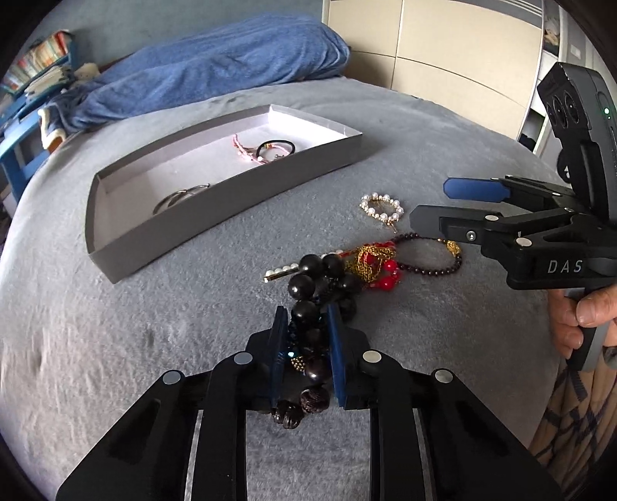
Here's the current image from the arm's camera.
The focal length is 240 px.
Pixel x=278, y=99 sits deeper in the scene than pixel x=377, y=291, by 0.38 m.
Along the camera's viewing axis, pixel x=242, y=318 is 0.13 m out.
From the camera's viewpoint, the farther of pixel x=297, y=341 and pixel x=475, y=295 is pixel x=475, y=295.
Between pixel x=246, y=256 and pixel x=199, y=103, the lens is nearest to pixel x=246, y=256.
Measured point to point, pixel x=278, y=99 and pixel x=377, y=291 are 0.59 m apart.
